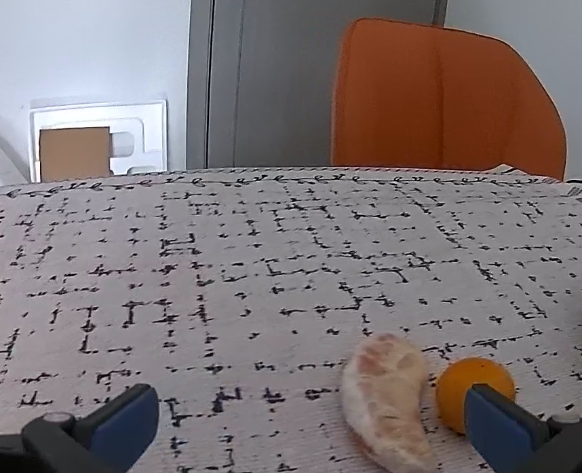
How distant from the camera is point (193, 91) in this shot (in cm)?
160.1

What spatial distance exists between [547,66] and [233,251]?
1.222 metres

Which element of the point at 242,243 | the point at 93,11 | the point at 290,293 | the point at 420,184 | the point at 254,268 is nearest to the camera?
the point at 290,293

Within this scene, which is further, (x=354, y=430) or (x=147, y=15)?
(x=147, y=15)

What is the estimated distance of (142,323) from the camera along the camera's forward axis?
268 millimetres

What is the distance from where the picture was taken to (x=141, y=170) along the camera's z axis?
5.404 ft

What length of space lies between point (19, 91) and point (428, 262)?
156.8 centimetres

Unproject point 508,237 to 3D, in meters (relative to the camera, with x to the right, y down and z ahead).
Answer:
(0.184, -0.001, 0.402)

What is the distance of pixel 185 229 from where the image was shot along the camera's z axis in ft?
1.234

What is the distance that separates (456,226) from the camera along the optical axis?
1.349 ft

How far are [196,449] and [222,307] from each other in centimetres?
10.1

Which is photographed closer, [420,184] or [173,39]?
[420,184]

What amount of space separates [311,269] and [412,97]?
21.23 inches

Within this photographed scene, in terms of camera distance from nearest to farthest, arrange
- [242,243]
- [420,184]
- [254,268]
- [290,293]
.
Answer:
[290,293] < [254,268] < [242,243] < [420,184]

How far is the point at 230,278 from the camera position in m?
0.316

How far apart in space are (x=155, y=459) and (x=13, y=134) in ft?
5.395

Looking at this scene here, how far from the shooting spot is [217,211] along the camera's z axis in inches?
16.08

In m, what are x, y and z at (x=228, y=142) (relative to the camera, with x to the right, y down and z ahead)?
(-0.213, -0.324, 1.706)

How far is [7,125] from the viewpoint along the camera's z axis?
1488 mm

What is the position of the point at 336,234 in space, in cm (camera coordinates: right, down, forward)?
(3.4, -0.2, 38.3)

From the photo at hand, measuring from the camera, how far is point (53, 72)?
1460 mm

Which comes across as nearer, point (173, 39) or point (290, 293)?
point (290, 293)

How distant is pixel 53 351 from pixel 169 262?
0.110 m
